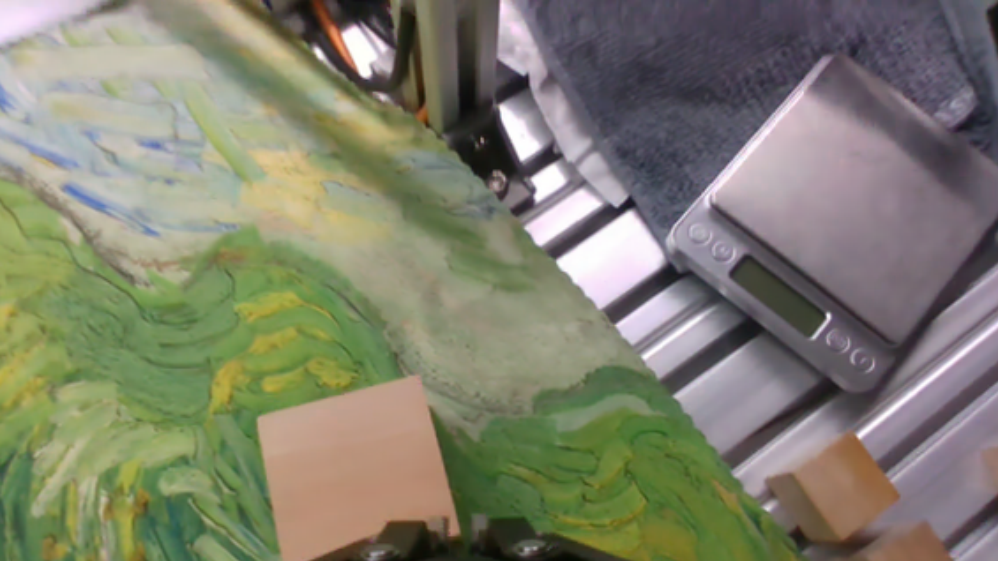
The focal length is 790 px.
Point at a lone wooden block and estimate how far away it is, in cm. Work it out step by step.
Position in the image: (357, 468)
Edges: (271, 499), (440, 455)
Size in pixels = √((440 - 271)² + (499 - 455)²) = 175 px
Real size ≈ 6.0 cm
Distance from the camera = focal length · real size / size in pixels = 790 · 6.0 / 175 = 27.1 cm
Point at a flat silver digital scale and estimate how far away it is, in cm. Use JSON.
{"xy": [834, 210], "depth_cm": 35.0}
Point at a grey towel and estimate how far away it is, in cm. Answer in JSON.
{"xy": [675, 89], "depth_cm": 37.4}
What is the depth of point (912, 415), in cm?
34.9
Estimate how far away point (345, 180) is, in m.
0.363
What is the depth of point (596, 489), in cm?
33.4
